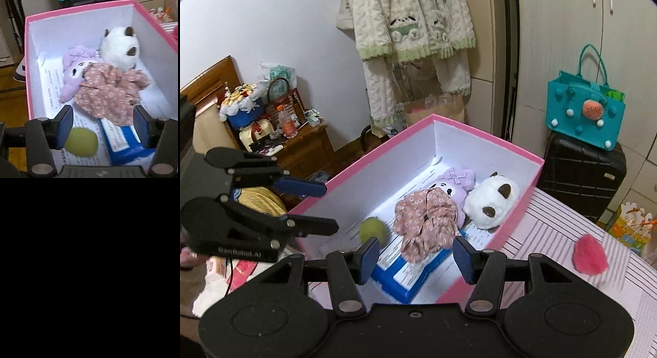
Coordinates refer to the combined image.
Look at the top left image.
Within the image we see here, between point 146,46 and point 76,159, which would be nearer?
point 76,159

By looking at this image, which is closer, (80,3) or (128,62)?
(128,62)

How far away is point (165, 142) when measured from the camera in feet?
0.27

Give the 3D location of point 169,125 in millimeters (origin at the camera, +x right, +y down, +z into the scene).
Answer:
(40, 19, 96)

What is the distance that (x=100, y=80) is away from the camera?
0.934 ft

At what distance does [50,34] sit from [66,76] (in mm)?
88

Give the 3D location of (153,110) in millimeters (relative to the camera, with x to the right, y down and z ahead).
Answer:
(102, 36, 318)

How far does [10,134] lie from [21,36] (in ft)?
3.95

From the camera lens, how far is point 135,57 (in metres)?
0.35

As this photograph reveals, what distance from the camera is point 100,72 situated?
0.29m

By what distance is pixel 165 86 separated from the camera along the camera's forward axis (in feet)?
1.06

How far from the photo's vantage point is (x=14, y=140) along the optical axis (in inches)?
3.67

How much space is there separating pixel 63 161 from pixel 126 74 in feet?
0.50

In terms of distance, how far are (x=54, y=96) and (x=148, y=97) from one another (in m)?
0.16

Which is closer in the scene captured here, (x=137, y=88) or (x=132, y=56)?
(x=137, y=88)

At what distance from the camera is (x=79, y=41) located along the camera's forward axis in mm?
387

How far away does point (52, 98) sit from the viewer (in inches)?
13.73

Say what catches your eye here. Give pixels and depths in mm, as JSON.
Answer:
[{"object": "box", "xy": [172, 75], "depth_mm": 293}]
